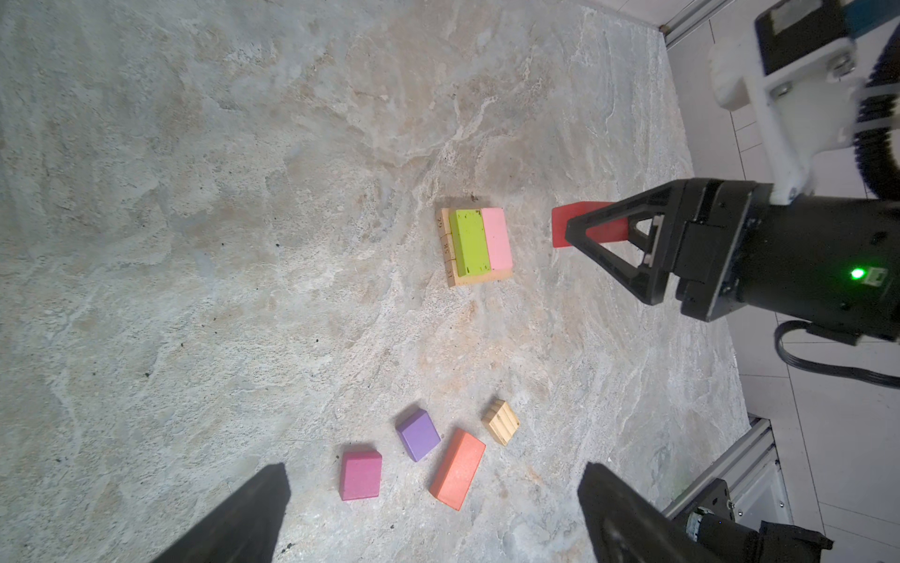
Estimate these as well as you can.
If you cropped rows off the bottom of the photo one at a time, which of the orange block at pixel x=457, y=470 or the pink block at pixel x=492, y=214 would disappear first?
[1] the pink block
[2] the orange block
[2] the orange block
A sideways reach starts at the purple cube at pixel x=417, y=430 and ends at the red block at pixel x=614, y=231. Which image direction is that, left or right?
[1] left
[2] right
[2] right
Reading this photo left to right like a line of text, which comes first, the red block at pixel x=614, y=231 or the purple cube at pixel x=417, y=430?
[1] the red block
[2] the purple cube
[2] the purple cube
